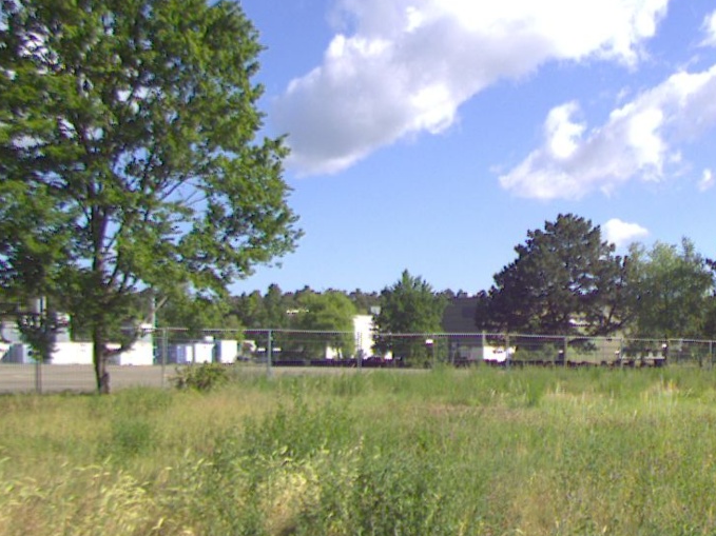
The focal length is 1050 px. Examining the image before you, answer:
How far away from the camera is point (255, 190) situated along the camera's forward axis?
2601 cm

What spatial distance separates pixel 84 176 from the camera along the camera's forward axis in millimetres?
24672

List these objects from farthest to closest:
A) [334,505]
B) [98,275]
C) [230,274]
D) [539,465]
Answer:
[230,274] > [98,275] > [539,465] > [334,505]

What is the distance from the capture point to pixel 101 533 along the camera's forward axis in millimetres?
7029

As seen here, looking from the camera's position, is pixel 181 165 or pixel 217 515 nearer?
pixel 217 515

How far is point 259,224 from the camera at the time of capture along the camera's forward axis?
94.4ft

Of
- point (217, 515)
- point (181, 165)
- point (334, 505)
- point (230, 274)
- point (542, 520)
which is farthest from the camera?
point (230, 274)

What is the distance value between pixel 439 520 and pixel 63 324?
21324 millimetres

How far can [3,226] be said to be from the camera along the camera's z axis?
23.6m

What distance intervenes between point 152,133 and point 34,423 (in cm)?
1015

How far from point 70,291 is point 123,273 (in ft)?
9.94

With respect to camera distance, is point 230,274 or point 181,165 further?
point 230,274

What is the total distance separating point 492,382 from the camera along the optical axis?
3127 centimetres

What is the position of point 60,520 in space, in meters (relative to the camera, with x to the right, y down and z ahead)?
(-1.99, 1.65, 7.23)

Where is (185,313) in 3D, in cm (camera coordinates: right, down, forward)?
(-441, 117, 2784)

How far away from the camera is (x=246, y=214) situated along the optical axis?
95.2ft

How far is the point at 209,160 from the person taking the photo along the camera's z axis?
25.8 meters

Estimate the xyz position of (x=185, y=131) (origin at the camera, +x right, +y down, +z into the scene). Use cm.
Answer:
(-379, -291, 2447)

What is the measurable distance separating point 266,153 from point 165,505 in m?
17.8

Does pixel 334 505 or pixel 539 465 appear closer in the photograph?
pixel 334 505

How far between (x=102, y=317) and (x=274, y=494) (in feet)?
62.0

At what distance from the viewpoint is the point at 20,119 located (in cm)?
2318

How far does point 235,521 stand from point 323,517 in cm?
56
